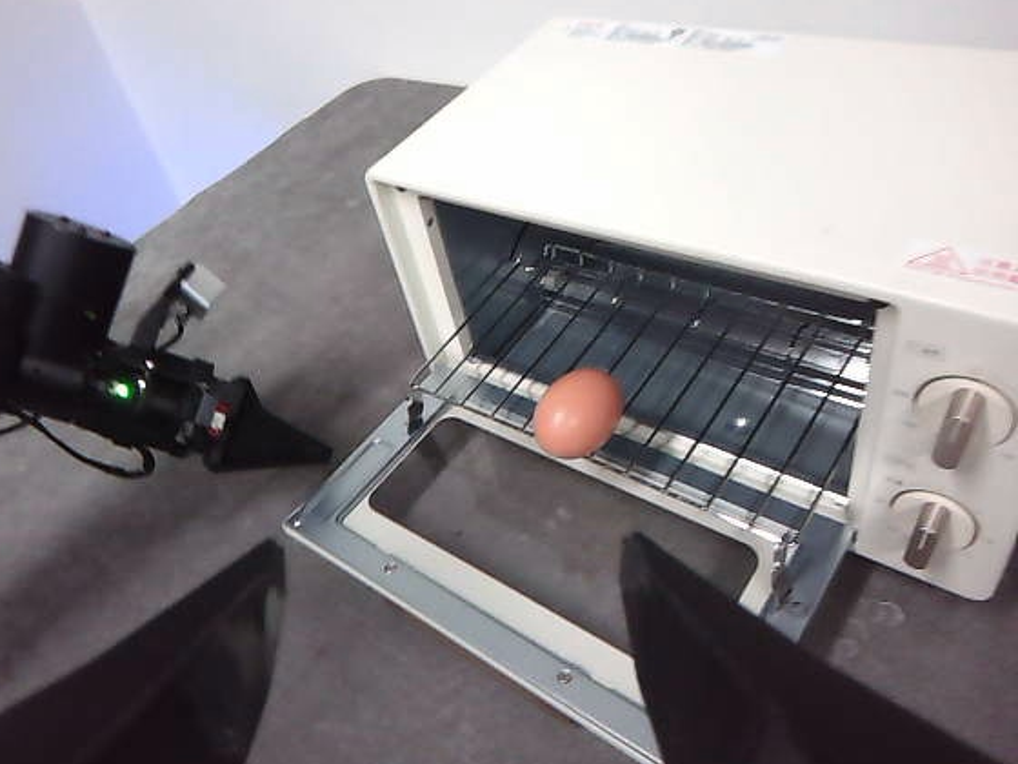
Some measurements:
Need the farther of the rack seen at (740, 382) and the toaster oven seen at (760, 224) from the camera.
rack
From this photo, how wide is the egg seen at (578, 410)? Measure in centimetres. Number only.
4
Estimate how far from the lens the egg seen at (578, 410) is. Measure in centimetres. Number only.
47
